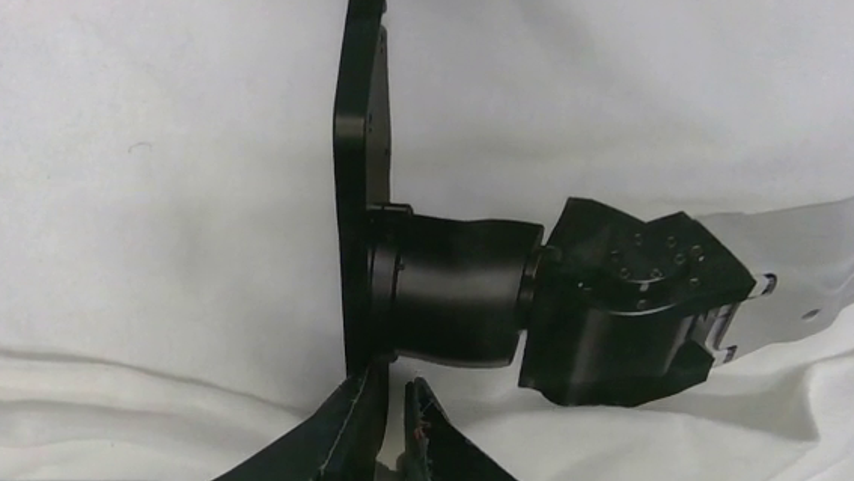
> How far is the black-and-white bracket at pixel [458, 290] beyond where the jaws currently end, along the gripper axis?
around 11 millimetres
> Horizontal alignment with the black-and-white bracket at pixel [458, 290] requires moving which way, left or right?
right
